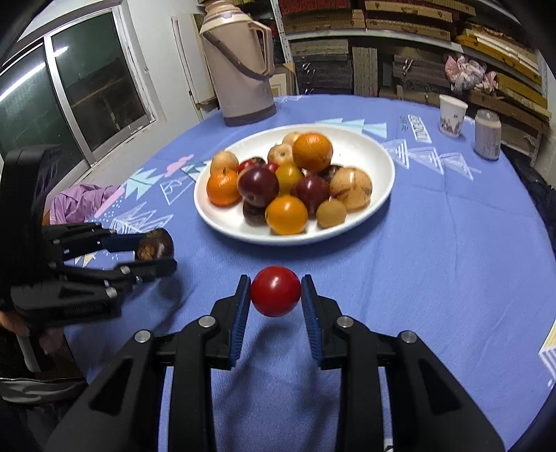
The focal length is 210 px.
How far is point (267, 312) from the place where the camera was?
11.4 cm

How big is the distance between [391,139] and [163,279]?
428mm

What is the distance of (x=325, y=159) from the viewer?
8.72 inches

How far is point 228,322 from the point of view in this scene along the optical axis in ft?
0.264

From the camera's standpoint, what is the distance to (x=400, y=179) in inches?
9.92

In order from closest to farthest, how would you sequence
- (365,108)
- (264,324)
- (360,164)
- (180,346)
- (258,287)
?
(180,346) < (258,287) < (264,324) < (360,164) < (365,108)

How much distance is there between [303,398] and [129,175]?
1479 mm

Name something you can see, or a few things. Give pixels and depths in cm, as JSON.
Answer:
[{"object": "small red fruit", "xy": [275, 292], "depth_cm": 11.2}]

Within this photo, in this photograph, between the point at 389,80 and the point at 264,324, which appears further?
the point at 389,80

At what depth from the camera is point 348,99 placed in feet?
1.774

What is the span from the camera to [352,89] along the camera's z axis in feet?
3.706

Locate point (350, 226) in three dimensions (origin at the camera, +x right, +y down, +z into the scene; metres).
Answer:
(0.064, -0.002, 0.173)

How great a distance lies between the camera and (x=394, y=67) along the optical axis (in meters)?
0.863

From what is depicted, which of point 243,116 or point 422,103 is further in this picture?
point 422,103

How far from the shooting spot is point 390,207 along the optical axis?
22.2 centimetres

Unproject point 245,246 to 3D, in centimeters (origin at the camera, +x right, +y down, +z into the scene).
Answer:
(-3.1, 1.9, 22.6)

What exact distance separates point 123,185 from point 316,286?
1.646ft

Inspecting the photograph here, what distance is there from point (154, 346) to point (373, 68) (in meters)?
1.531
